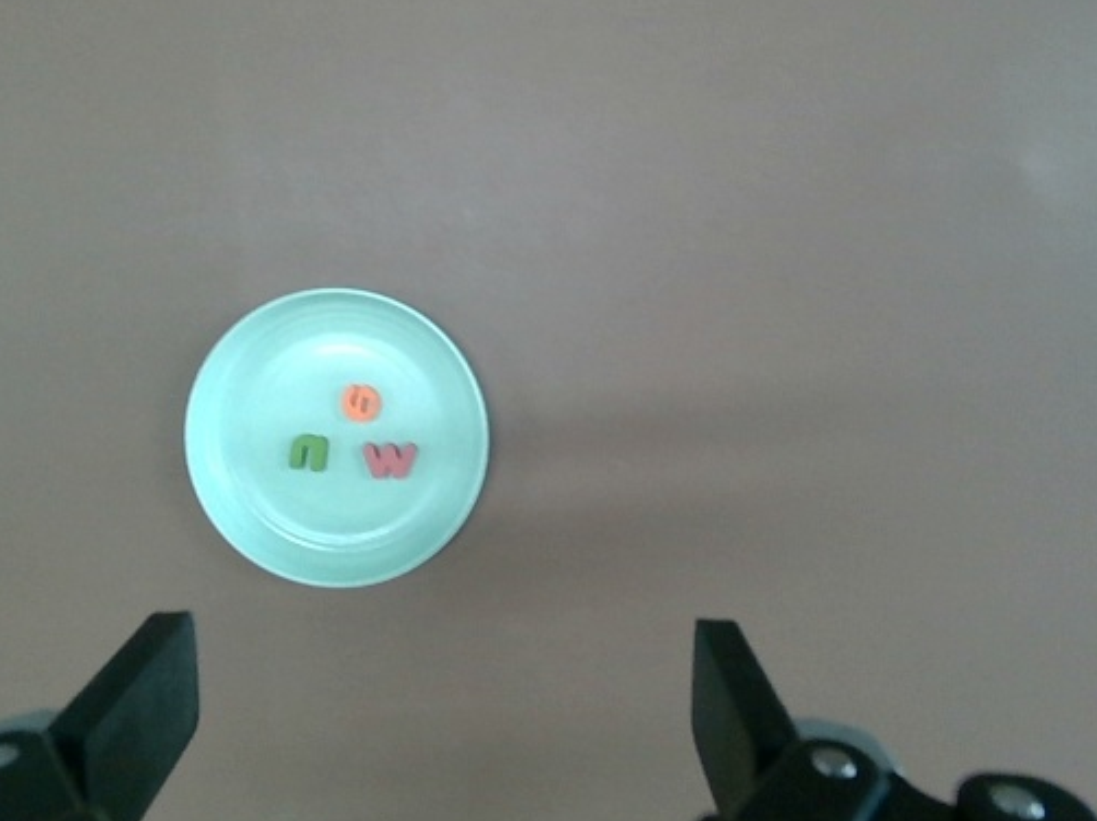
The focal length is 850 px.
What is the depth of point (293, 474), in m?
0.58
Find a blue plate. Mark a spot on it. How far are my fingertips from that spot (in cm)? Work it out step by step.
Where the fingertips would meet: at (452, 634), depth ≈ 16.4 cm
Blue plate: at (335, 409), depth ≈ 57.6 cm
Ahead = object depth - fingertip depth = 57.6 - 16.4 = 41.2 cm
Right of the fingertips ≈ -10.7 cm
Down from the fingertips ≈ -0.3 cm
Distance = √(ahead² + right² + down²) = √(41.2² + (-10.7)² + (-0.3)²) = 42.6 cm
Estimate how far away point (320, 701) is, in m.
0.59
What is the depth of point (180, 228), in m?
0.57
